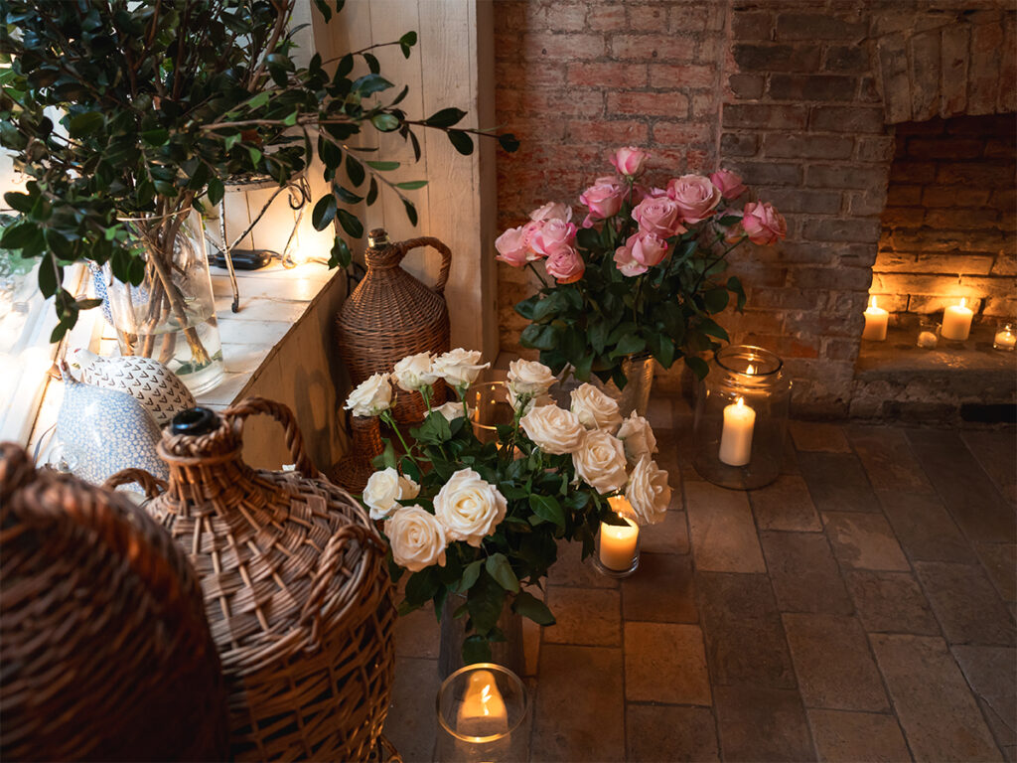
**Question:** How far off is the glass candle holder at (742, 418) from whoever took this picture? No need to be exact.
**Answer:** 8 feet

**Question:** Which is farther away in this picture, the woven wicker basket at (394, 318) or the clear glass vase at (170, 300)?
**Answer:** the woven wicker basket

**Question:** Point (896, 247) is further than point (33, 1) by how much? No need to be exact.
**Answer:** 4 feet

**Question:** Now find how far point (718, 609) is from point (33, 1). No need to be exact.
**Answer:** 5 feet

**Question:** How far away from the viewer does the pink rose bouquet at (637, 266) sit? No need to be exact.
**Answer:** 7 feet

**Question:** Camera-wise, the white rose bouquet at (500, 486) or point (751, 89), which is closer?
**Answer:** the white rose bouquet at (500, 486)

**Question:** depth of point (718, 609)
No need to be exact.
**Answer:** 7 feet

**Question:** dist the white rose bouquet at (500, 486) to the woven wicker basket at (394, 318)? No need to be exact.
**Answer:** 2 feet

